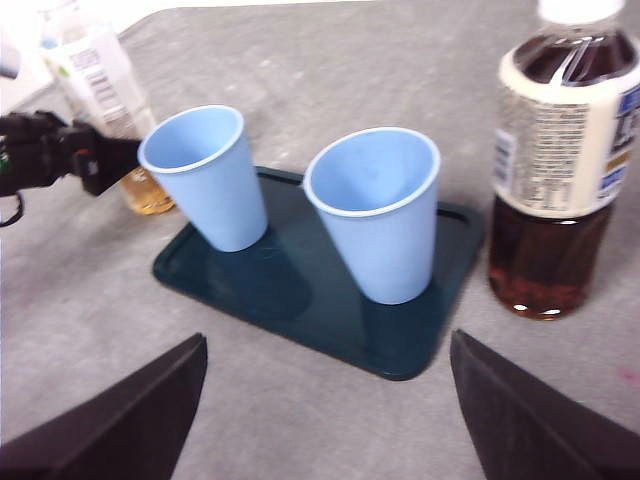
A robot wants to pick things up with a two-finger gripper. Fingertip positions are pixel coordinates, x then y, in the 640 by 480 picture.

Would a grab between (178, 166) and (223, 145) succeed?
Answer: No

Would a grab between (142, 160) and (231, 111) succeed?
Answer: No

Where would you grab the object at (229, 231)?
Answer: [[151, 180], [248, 131]]

